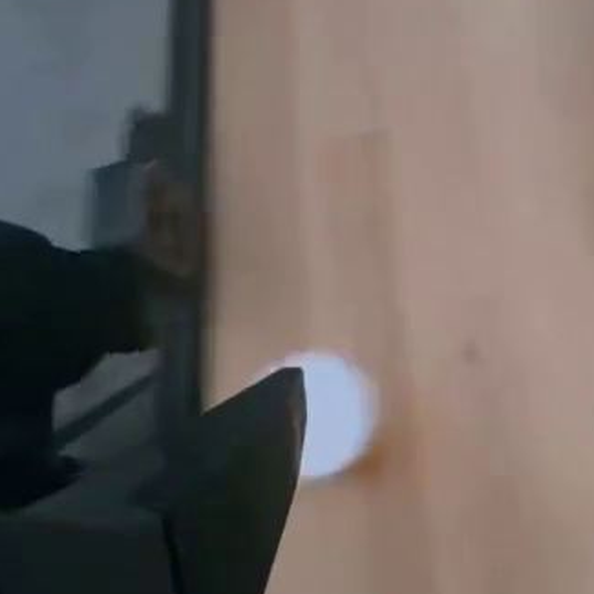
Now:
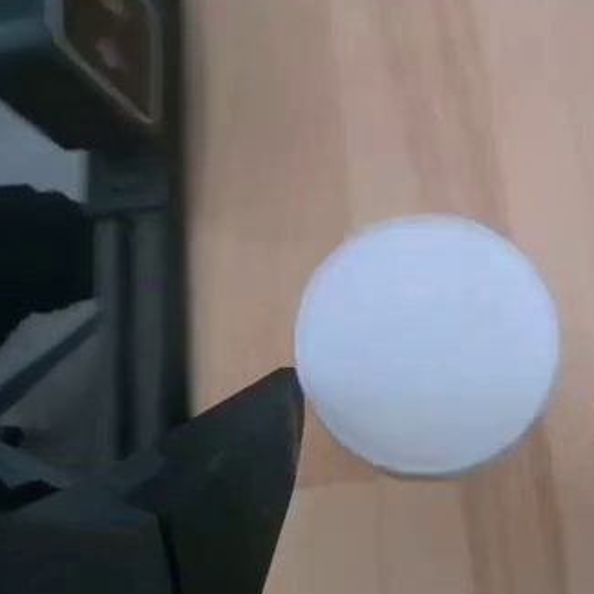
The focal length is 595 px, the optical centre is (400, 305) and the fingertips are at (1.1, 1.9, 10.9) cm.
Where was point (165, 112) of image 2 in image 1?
[196, 263]
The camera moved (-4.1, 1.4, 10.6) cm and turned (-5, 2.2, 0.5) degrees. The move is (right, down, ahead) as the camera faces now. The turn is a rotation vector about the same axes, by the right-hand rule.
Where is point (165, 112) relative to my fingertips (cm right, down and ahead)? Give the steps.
Same point in image 1: (196, 263)
Lens distortion: small
Without the rotation = (196, 263) rotated by (5, -2.2, -0.5) degrees = (167, 211)
Shift in y = 211 - 112 = 99 px
Pixels from centre = 211 - 305 = -94 px
Depth = (focal length * move down - pixels from centre * move ahead) / shift = (595 * 1.4 - (-94) * 10.6) / 99 = (833 - (-996.4)) / 99 = 1829.4 / 99 = 18.5 cm
Right of the camera = (x - centre x) * depth / focal length = (165 - 400) * 18.5 / 595 = -7.3 cm
Down from the camera = (y - centre y) * depth / focal length = (112 - 305) * 18.5 / 595 = -6.0 cm
Offset = (right, down, depth) - fingertips = (-7.3, -6.0, 18.5) - (1.1, 1.9, 10.9) = (-8.4, -7.9, 7.6) cm
If I closed now, would that point be between the fingertips? no
